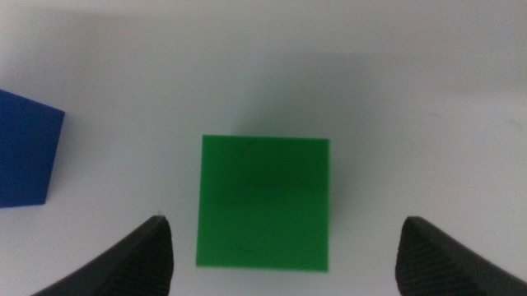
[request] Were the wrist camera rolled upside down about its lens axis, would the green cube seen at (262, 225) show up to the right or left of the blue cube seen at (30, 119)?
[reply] Left
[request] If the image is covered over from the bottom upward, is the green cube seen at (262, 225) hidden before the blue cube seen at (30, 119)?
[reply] Yes
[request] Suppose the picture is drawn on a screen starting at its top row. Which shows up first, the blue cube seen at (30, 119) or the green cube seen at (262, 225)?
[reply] The blue cube
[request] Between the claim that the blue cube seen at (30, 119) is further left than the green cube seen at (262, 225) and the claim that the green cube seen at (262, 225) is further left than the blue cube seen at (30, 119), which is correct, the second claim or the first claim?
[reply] The first claim
